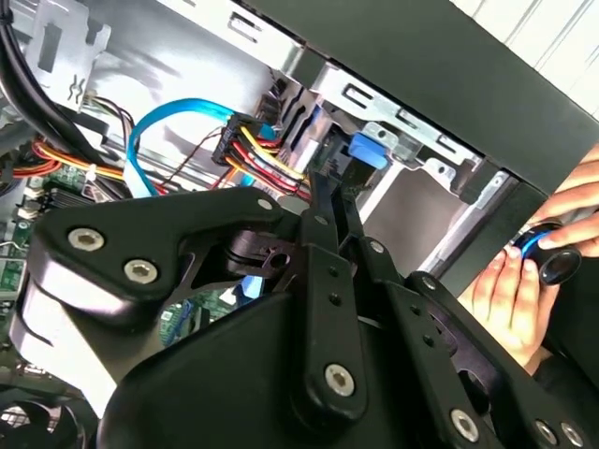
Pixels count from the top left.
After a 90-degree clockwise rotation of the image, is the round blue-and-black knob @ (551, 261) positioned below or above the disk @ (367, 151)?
Below

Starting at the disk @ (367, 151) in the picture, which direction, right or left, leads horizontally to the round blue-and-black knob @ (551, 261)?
Right

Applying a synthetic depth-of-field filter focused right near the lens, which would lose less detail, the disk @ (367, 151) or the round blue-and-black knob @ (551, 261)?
The disk

